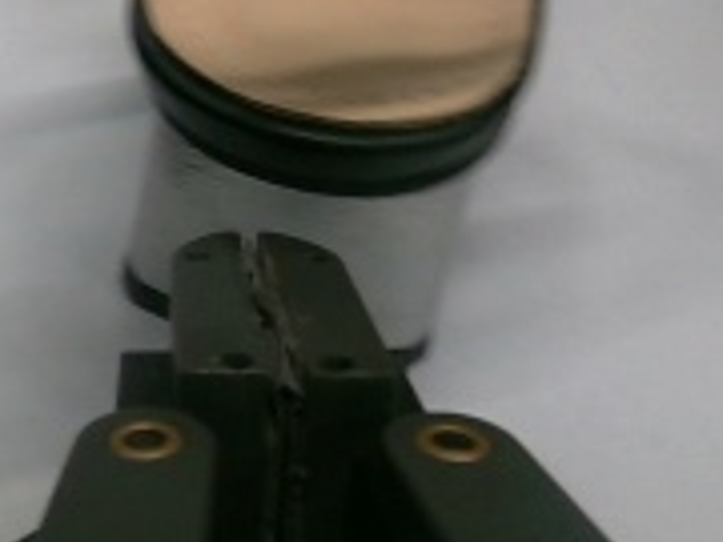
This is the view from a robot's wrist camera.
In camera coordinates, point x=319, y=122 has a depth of 4.0 inches.
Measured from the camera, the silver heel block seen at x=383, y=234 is 4.2 inches away.
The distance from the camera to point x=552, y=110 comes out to 7.2 inches.
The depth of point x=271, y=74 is 4.1 inches.
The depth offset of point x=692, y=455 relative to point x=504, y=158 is -1.1 inches.
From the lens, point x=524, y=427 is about 5.6 inches away.
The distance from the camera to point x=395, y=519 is 2.8 inches.
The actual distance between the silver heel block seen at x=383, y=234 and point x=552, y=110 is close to 3.5 inches.
